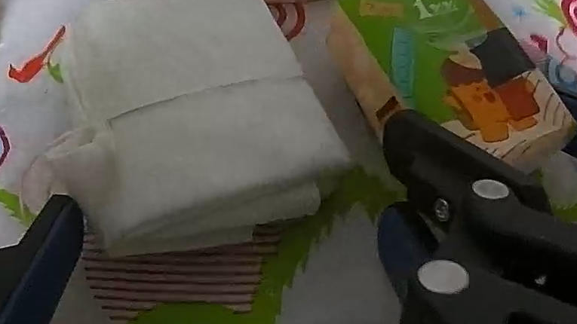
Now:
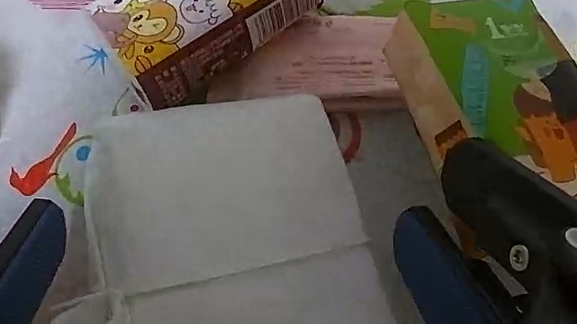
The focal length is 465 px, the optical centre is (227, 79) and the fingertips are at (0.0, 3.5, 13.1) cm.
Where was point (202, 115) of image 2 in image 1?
out of view
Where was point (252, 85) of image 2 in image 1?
out of view
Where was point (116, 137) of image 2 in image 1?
[98, 13]
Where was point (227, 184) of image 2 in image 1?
[187, 36]
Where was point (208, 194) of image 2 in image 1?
[172, 43]
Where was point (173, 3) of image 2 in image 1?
out of view
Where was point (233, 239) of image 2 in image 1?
[193, 72]
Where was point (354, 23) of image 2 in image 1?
out of view
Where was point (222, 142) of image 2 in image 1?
[183, 9]
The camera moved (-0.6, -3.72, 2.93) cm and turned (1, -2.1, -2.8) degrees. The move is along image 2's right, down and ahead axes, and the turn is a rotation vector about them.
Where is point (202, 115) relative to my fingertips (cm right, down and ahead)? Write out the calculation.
Same point in image 1: out of view, so can't triangulate
Estimated depth ≈ 12.9 cm
Right of the camera = (x − centre x) × depth / focal length = (202 − 227) × 12.9 / 465 = -0.7 cm
Down from the camera = (y − centre y) × depth / focal length = (115 − 79) × 12.9 / 465 = 1.0 cm
Offset = (right, down, depth) − fingertips = (-0.7, 1.0, 12.9) − (0.0, 3.5, 13.1) = (-0.7, -2.5, -0.2) cm
Between the fingers? no
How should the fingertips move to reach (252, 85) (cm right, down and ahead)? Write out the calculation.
Same point in image 1: out of view, so can't triangulate
Estimated depth ≈ 15.2 cm
Right of the camera = (x − centre x) × depth / focal length = (252 − 227) × 15.2 / 465 = 0.8 cm
Down from the camera = (y − centre y) × depth / focal length = (85 − 79) × 15.2 / 465 = 0.2 cm
Offset = (right, down, depth) − fingertips = (0.8, 0.2, 15.2) − (0.0, 3.5, 13.1) = (0.8, -3.3, 2.1) cm
Between the fingers? no
